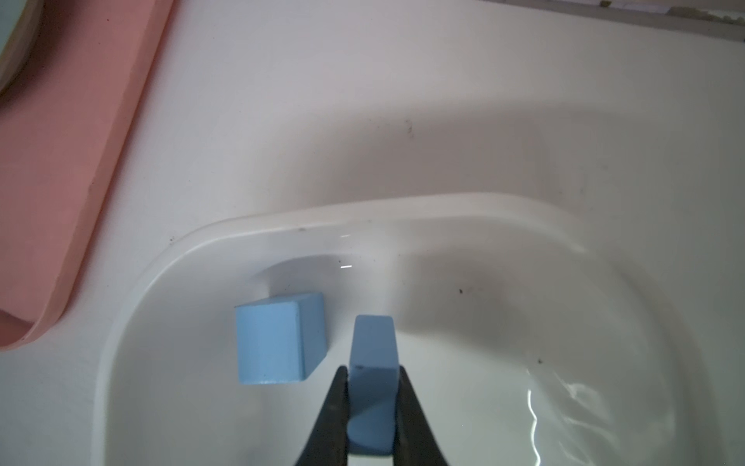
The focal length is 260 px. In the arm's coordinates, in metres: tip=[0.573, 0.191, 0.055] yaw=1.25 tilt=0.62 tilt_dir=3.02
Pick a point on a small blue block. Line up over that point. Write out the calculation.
Small blue block: pixel (373, 360)
Going straight down, the gripper lands at: (372, 379)
Error right in the picture ≈ 0.002 m
Error up in the picture ≈ 0.011 m
Picture right, in the arm's axes = (cos(yaw), sin(yaw)) = (cos(1.25), sin(1.25)) = (0.315, 0.949)
Picture up, in the arm's axes = (-sin(yaw), cos(yaw)) = (-0.949, 0.315)
Move = error right * picture right + error up * picture up = 0.002 * (0.315, 0.949) + 0.011 * (-0.949, 0.315) = (-0.010, 0.005) m
Goal = tip + move = (0.573, 0.191) + (-0.010, 0.005) = (0.563, 0.196) m
Length of the move = sqrt((-0.010)^2 + 0.005^2) = 0.011 m
Lined up before moving (within 0.02 m)? 0.011 < 0.02, so yes
